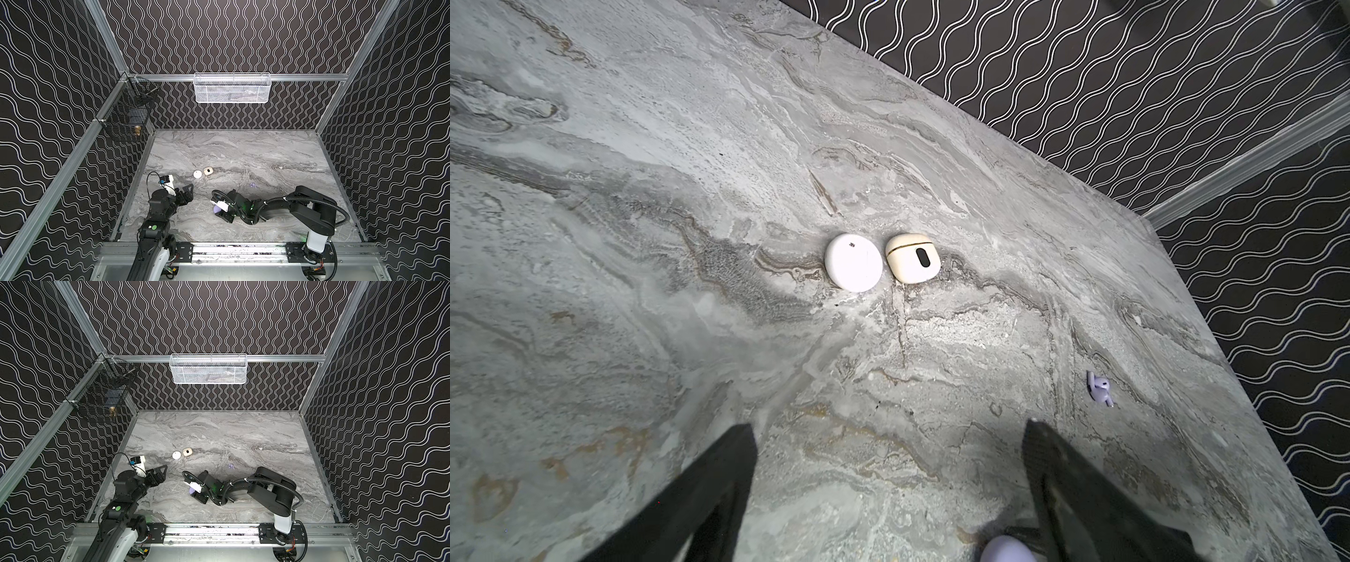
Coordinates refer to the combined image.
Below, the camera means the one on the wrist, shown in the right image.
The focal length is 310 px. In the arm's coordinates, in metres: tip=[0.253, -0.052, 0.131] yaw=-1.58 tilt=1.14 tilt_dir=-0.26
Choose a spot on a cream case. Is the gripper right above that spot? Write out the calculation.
Cream case: pixel (913, 257)
Going straight down, the gripper lands at: (789, 472)
Offset right in the picture ≈ 0.079 m
Offset up in the picture ≈ 0.155 m
Picture right, in the arm's axes = (cos(yaw), sin(yaw)) = (cos(-1.58), sin(-1.58)) = (-0.009, -1.000)
Picture up, in the arm's axes = (-sin(yaw), cos(yaw)) = (1.000, -0.009)
Move = offset right * picture right + offset up * picture up = 0.079 * (-0.009, -1.000) + 0.155 * (1.000, -0.009) = (0.154, -0.080) m
Goal = tip + move = (0.253, -0.052) + (0.154, -0.080) = (0.407, -0.132) m
Length of the move = sqrt(0.154^2 + (-0.080)^2) = 0.174 m
Lined up (within 0.02 m)? 0.174 >= 0.02, so no
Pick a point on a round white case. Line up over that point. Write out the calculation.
Round white case: pixel (853, 263)
Going straight down, the gripper lands at: (789, 472)
Offset right in the picture ≈ 0.024 m
Offset up in the picture ≈ 0.134 m
Picture right, in the arm's axes = (cos(yaw), sin(yaw)) = (cos(-1.58), sin(-1.58)) = (-0.009, -1.000)
Picture up, in the arm's axes = (-sin(yaw), cos(yaw)) = (1.000, -0.009)
Move = offset right * picture right + offset up * picture up = 0.024 * (-0.009, -1.000) + 0.134 * (1.000, -0.009) = (0.134, -0.025) m
Goal = tip + move = (0.253, -0.052) + (0.134, -0.025) = (0.387, -0.077) m
Length of the move = sqrt(0.134^2 + (-0.025)^2) = 0.136 m
Already lined up (within 0.02 m)? 0.136 >= 0.02, so no
